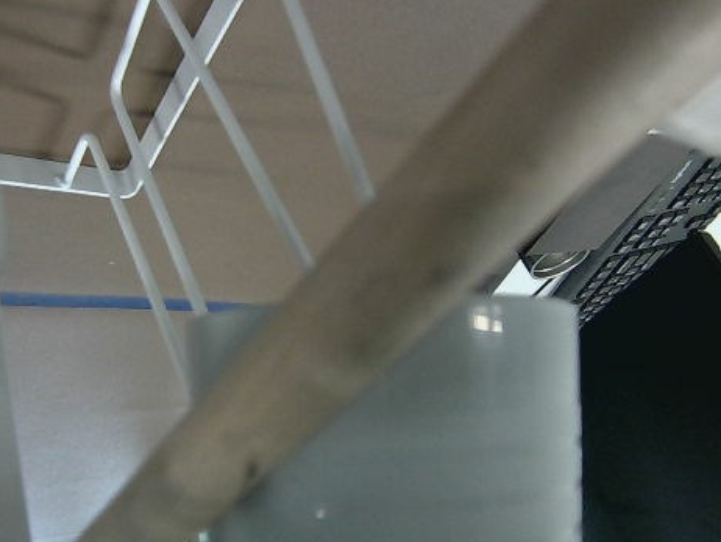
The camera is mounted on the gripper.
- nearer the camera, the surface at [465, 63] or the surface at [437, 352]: the surface at [437, 352]
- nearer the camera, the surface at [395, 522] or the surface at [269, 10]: the surface at [395, 522]
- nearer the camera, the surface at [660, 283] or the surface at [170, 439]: the surface at [170, 439]
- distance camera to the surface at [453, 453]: 90 mm
